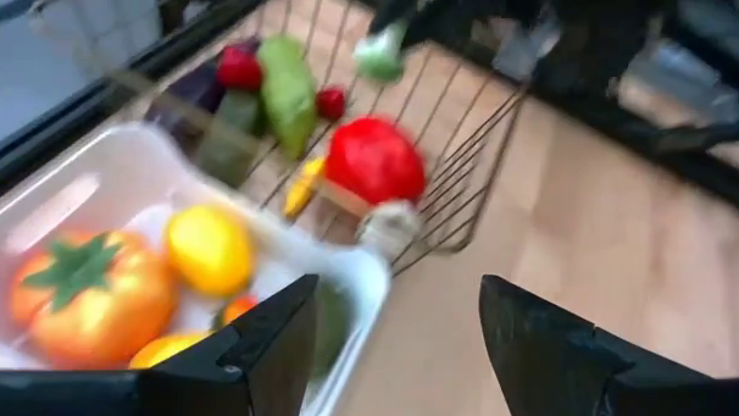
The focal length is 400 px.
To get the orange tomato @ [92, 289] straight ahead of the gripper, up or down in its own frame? down
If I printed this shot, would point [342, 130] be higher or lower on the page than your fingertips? higher
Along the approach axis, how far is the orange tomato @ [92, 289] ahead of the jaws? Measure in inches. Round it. 3 in
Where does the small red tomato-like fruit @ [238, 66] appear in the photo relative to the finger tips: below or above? above
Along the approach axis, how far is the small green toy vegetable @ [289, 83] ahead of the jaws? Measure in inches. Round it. 11 in
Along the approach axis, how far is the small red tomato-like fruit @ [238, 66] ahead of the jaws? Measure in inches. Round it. 10 in
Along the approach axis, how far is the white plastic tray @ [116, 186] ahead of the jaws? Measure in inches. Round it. 6 in
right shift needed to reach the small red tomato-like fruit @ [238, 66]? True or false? false
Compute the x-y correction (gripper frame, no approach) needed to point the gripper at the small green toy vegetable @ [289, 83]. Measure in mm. left by 81 mm, up by 52 mm
